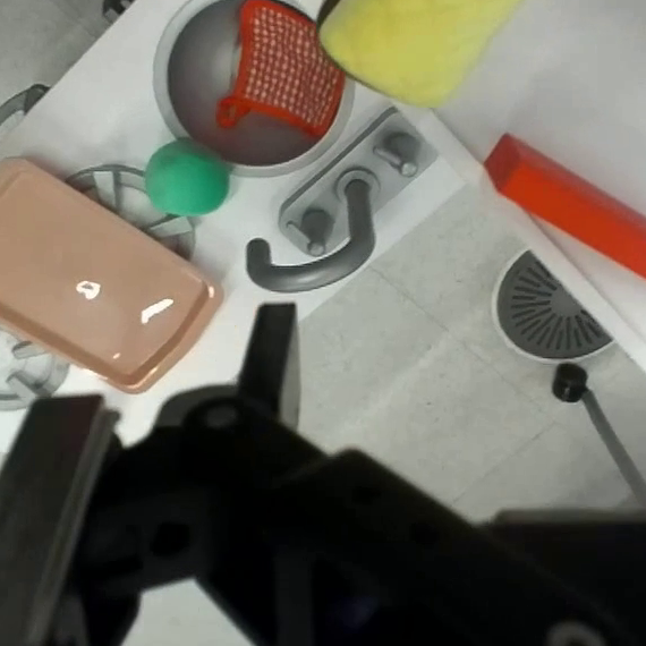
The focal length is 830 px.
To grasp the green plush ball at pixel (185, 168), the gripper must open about 6.5 cm.
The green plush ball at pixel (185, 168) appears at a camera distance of 66.7 cm.
